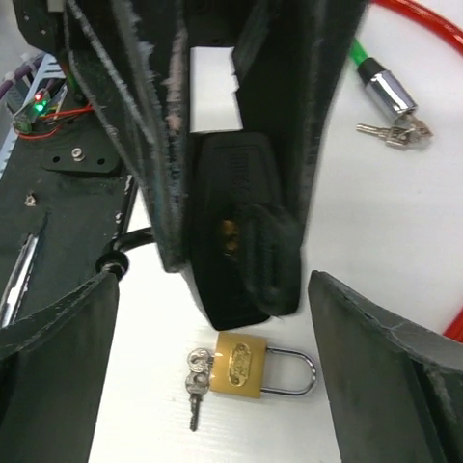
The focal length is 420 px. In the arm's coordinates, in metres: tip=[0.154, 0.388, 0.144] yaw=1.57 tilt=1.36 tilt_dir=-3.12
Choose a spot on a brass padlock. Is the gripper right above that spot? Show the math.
Brass padlock: at (238, 366)
Where the gripper would land: (213, 279)
Error right in the image ≈ 0.003 m
Error up in the image ≈ -0.010 m
Image right, in the arm's axes = (cos(yaw), sin(yaw)) = (cos(1.57), sin(1.57)) = (0.001, 1.000)
Image up, in the arm's axes = (-sin(yaw), cos(yaw)) = (-1.000, 0.001)
Move = error right × image right + error up × image up = 0.003 × (0.001, 1.000) + (-0.010) × (-1.000, 0.001) = (0.010, 0.003) m
Target = tip + move = (0.154, 0.388) + (0.010, 0.003) = (0.164, 0.391) m
Distance to move = √(0.010² + 0.003²) = 0.010 m
Lined up (within 0.02 m)? 0.010 < 0.02, so yes
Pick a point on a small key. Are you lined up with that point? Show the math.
Small key: at (198, 376)
Where the gripper would land: (213, 279)
Error right in the image ≈ -0.024 m
Error up in the image ≈ -0.015 m
Image right, in the arm's axes = (cos(yaw), sin(yaw)) = (cos(1.57), sin(1.57)) = (0.001, 1.000)
Image up, in the arm's axes = (-sin(yaw), cos(yaw)) = (-1.000, 0.001)
Move = error right × image right + error up × image up = -0.024 × (0.001, 1.000) + (-0.015) × (-1.000, 0.001) = (0.015, -0.024) m
Target = tip + move = (0.154, 0.388) + (0.015, -0.024) = (0.169, 0.364) m
Distance to move = √(0.015² + (-0.024)²) = 0.028 m
Lined up (within 0.02 m)? 0.028 ≥ 0.02, so no
